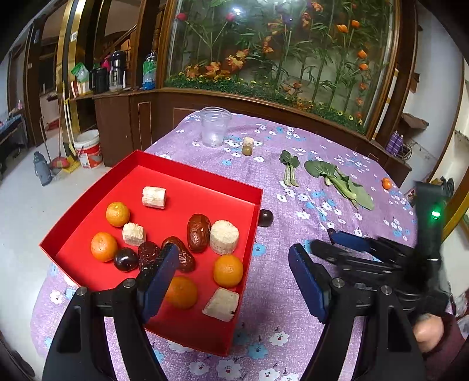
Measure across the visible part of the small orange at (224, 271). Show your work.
Actual size ≈ 3.0 cm
Opposite edges: (213, 271), (243, 271)
Size in the image = 243 − 213 = 30 px
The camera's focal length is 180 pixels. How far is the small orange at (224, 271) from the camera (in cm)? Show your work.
Distance = focal length × actual size / size in the image = 180 × 3.0 / 30 = 18.0 cm
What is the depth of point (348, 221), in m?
0.305
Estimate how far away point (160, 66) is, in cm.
101.8
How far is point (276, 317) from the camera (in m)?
0.164
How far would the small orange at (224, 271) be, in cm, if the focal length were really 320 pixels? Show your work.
Distance = focal length × actual size / size in the image = 320 × 3.0 / 30 = 32.0 cm
